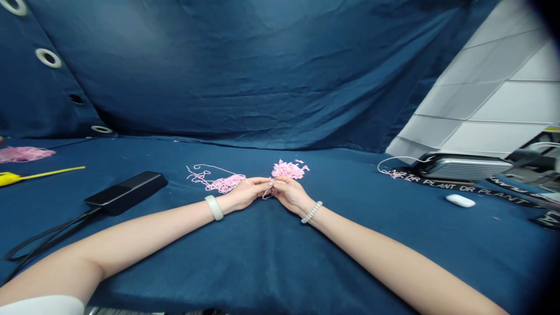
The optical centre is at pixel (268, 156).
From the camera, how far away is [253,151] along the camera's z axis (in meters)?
0.654

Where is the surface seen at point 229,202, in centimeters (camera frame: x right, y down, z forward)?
(-8.1, 12.4, 28.3)

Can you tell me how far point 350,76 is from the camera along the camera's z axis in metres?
0.510

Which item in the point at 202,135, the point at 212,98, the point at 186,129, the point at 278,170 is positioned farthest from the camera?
the point at 202,135

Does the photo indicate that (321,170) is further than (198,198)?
Yes

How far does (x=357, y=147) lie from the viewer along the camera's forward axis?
28.41 inches

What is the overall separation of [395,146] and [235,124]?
0.785 metres

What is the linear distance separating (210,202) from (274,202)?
150 millimetres

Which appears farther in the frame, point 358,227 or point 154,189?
point 154,189

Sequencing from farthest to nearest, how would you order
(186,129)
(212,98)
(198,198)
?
(186,129), (212,98), (198,198)

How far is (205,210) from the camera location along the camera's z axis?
0.848 feet

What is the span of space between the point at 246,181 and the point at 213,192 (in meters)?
0.110

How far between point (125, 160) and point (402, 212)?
887 millimetres

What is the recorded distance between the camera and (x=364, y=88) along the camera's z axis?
20.61 inches

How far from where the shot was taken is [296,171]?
1.529 ft

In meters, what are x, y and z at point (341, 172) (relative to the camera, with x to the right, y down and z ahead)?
(0.268, 0.074, 0.507)

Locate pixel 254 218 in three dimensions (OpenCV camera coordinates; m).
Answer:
(-0.031, 0.174, 0.294)

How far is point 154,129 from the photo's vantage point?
2.295 ft

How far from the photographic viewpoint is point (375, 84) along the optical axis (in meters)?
0.514

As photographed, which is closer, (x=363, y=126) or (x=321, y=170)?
(x=321, y=170)

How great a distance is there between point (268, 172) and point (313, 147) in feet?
1.097

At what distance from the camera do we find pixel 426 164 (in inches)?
18.23

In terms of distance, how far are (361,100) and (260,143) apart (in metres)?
0.487
